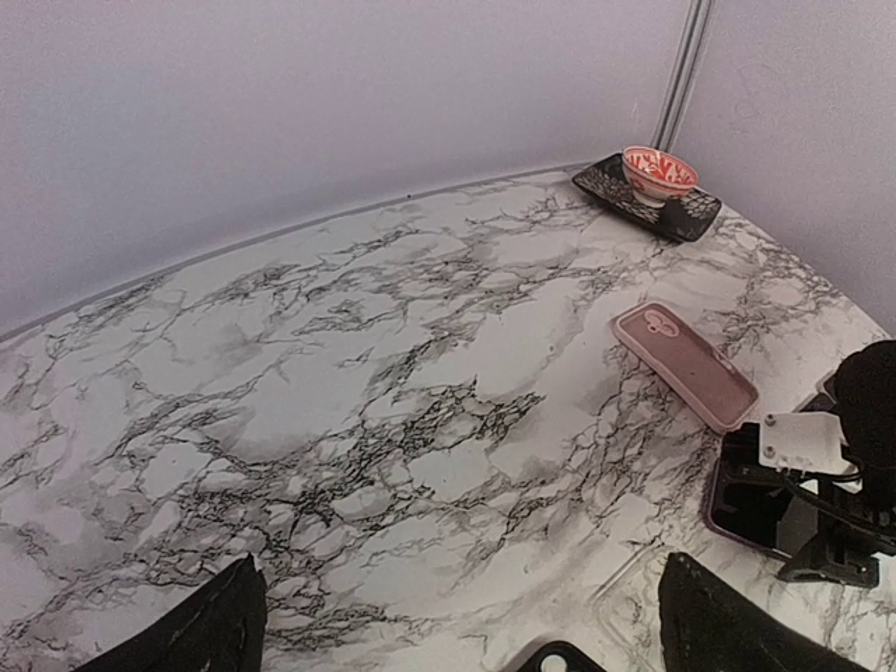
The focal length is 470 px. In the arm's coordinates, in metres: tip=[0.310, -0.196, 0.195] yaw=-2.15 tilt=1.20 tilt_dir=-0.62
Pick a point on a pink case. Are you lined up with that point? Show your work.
Pink case: at (695, 370)
Where the gripper would land if lowered straight down: (426, 667)
Error right in the picture ≈ 0.245 m
Error up in the picture ≈ 0.240 m
Picture right, in the arm's axes = (cos(yaw), sin(yaw)) = (cos(-2.15), sin(-2.15)) = (-0.547, -0.837)
Picture up, in the arm's axes = (-sin(yaw), cos(yaw)) = (0.837, -0.547)
Move = error right * picture right + error up * picture up = 0.245 * (-0.547, -0.837) + 0.240 * (0.837, -0.547) = (0.067, -0.336) m
Target = tip + move = (0.310, -0.196) + (0.067, -0.336) = (0.377, -0.532) m
Length of the move = sqrt(0.067^2 + (-0.336)^2) = 0.343 m
Lined up (within 0.02 m)? 0.343 >= 0.02, so no
